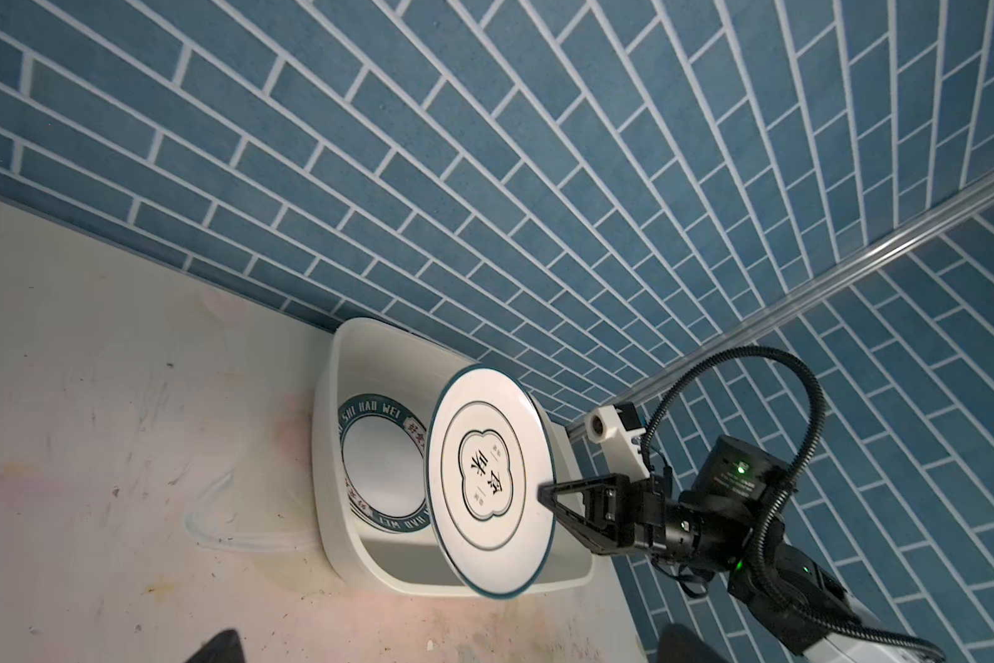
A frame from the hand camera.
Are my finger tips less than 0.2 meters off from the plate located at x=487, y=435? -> Nope.
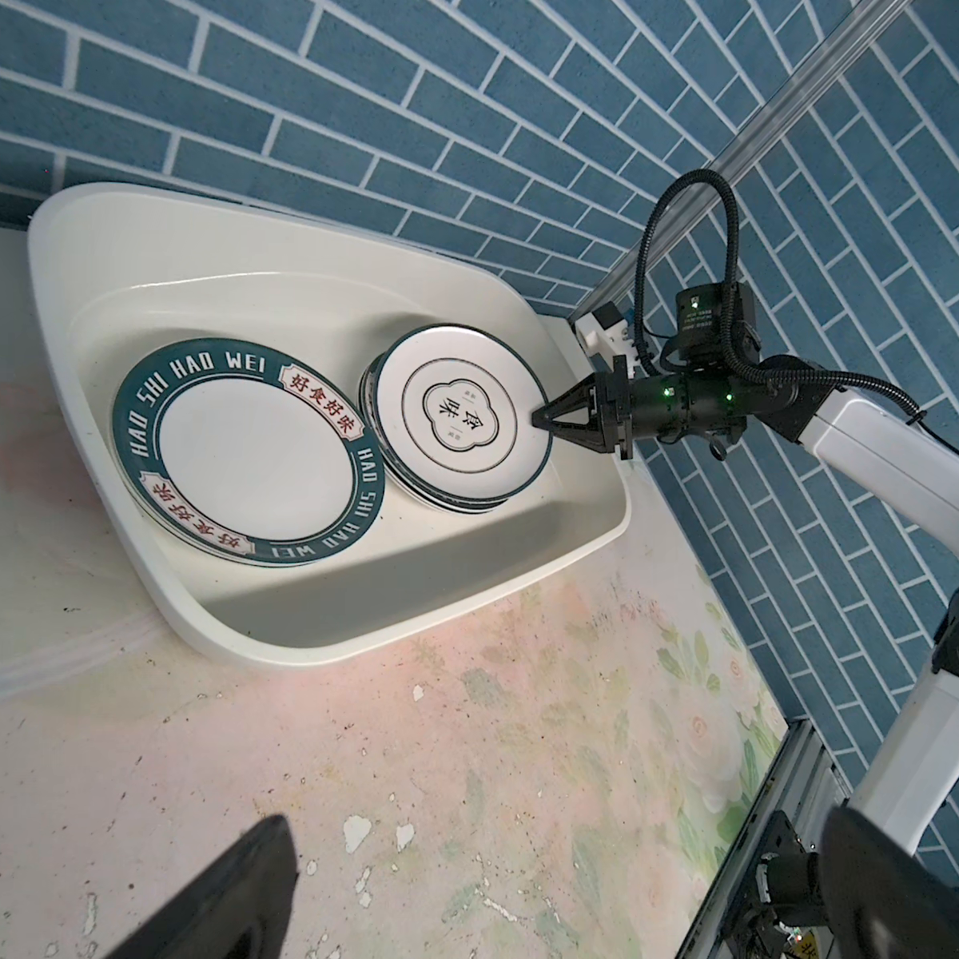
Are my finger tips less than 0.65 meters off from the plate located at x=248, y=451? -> Yep.
